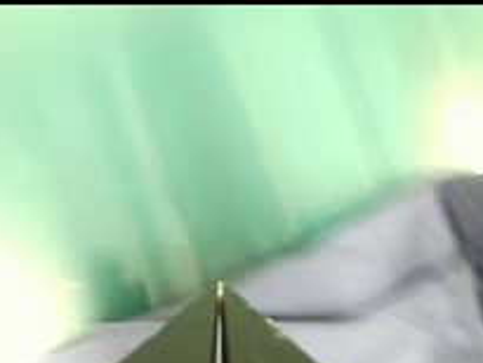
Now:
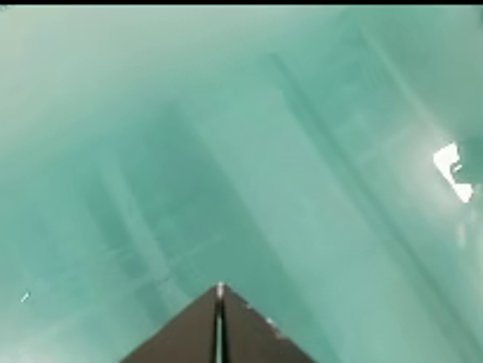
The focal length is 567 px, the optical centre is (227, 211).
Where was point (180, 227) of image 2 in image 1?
[296, 234]
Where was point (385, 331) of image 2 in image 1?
out of view
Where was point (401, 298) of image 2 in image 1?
out of view
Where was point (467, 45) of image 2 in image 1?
out of view
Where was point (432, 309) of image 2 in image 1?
out of view
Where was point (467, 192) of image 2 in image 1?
out of view
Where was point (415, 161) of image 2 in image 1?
out of view
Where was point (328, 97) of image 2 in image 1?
out of view
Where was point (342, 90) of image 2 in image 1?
out of view
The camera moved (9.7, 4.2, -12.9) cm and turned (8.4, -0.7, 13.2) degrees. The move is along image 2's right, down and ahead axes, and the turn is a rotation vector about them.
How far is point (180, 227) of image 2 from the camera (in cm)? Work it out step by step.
In image 1: (296, 234)
Lens distortion: small
With the camera's turn undone = (296, 234) rotated by (-8.4, 0.7, -13.2) degrees = (317, 300)
Disparity in x = 317 - 180 = 137 px
Pixels from centre = 317 - 227 = 90 px
Depth = (focal length * move right - pixels from centre * move ahead) / disparity = (567 * 9.7 - 90 * (-12.9)) / 137 = (5499.9 - (-1161)) / 137 = 6660.9 / 137 = 48.6 cm
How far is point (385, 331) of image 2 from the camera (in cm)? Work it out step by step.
In image 1: out of view, so can't triangulate
Depth ≈ 46.8 cm
